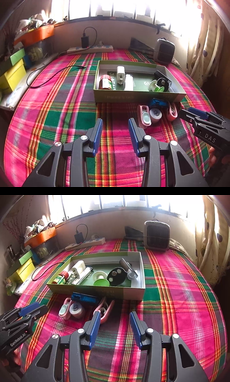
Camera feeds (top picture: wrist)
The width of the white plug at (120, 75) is 2.2 cm.
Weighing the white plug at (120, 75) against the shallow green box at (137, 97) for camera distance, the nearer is the shallow green box.
